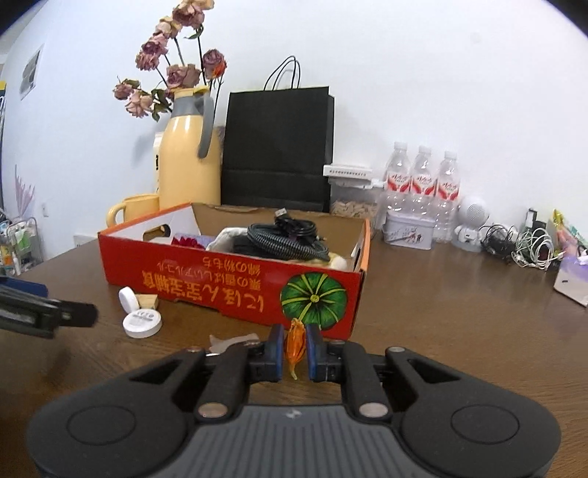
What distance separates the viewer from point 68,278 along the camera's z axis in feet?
1.041

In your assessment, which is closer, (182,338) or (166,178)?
(182,338)

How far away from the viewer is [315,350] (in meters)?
0.099

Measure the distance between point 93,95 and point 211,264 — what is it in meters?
1.197

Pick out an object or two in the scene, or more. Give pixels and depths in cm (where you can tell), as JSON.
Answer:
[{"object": "printed red cardboard box", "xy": [235, 283], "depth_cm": 25.2}, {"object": "brown wood-grain tabletop", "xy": [441, 313], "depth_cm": 29.8}, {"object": "small orange translucent trinket", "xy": [294, 340]}, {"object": "smooth round white plastic lid", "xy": [142, 324], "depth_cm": 23.1}]

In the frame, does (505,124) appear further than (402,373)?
Yes

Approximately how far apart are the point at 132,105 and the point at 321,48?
19.65 inches

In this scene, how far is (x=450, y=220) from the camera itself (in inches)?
23.04

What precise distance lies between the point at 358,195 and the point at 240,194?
10.88 inches

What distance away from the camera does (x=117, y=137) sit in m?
0.802

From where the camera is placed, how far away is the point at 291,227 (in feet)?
0.968

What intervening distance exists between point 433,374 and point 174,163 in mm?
560

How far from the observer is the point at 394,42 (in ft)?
1.618

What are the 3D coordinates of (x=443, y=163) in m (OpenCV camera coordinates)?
(0.365, -0.250, 0.568)

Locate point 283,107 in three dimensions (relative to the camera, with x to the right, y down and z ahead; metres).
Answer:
(-0.025, -0.355, 0.543)

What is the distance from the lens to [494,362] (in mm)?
207

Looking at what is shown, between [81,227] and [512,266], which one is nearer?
[512,266]

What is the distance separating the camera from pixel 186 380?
0.225 ft
